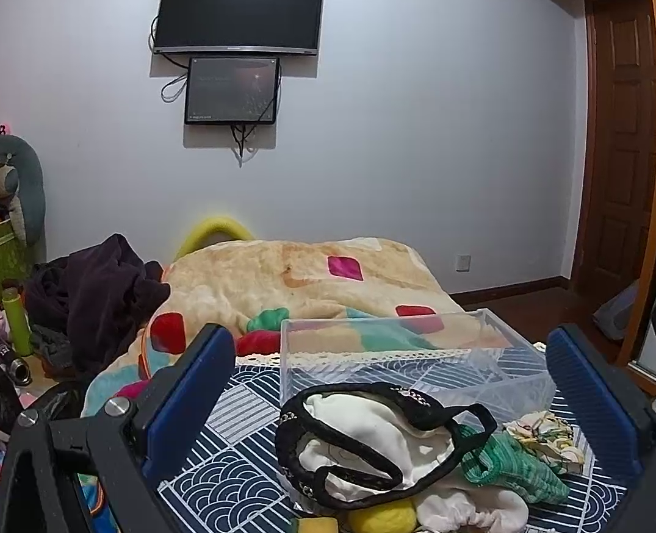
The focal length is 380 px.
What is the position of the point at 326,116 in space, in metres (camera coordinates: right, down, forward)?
(-0.019, -0.673, 1.601)

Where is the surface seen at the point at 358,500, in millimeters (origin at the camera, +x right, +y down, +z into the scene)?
(13, 159, 218)

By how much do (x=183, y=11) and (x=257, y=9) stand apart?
1.084ft

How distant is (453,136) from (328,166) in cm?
68.1

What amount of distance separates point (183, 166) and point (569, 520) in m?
1.687

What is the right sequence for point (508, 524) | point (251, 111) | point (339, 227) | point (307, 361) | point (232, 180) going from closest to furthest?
point (508, 524), point (307, 361), point (251, 111), point (232, 180), point (339, 227)

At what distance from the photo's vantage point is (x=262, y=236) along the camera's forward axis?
1.713 meters

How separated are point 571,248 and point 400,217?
1.297 meters

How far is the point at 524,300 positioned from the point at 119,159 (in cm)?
233.2

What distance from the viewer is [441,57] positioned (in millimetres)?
1615

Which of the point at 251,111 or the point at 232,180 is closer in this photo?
the point at 251,111

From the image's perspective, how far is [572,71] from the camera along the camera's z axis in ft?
5.884

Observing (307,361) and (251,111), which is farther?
(251,111)

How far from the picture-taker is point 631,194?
1581mm

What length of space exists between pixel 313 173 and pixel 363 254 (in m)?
0.787

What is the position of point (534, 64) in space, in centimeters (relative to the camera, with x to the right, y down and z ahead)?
(119.0, -118.3, 172.8)

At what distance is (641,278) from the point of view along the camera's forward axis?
1049 millimetres

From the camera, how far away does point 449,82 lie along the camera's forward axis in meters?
1.666

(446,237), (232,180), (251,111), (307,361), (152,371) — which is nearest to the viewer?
(307,361)

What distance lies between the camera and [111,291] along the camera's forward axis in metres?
0.709

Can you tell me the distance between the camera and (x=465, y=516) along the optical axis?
0.205m

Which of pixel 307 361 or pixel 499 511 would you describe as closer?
pixel 499 511

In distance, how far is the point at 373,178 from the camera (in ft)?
5.730
